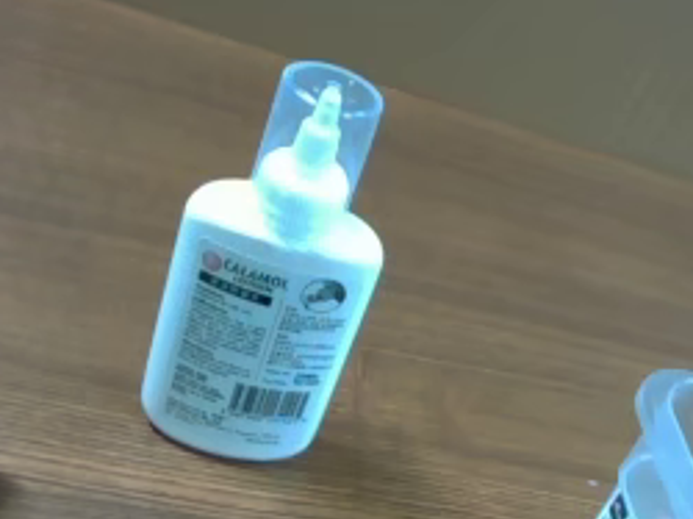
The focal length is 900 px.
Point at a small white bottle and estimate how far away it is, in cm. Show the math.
Position in the image: (278, 259)
Opposite edges: (178, 231), (372, 289)
Apparent span = sqrt((372 - 178)^2 + (289 - 231)^2) = 202 px
True span ≈ 6.1 cm
Depth = focal length * true span / apparent span = 900 * 6.1 / 202 = 27.2 cm
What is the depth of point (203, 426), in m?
0.303
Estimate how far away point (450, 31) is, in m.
0.587
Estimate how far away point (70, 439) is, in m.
0.296
